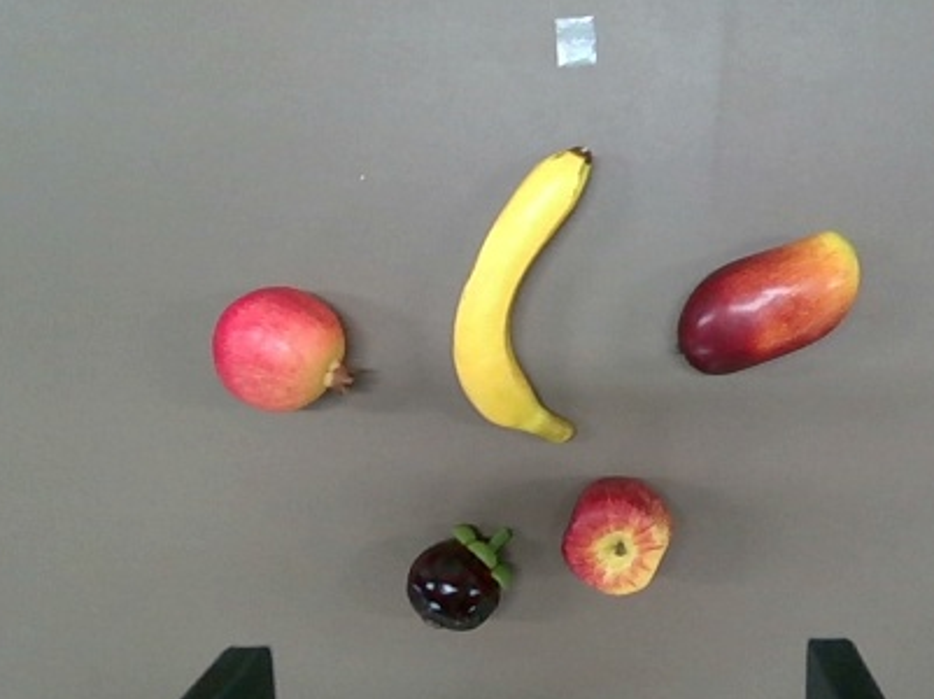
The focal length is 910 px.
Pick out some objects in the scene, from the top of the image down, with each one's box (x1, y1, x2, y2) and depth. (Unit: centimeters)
- yellow banana: [452, 147, 592, 443], 57.4 cm
- red apple: [678, 231, 859, 375], 53.6 cm
- red apple: [561, 478, 673, 594], 55.6 cm

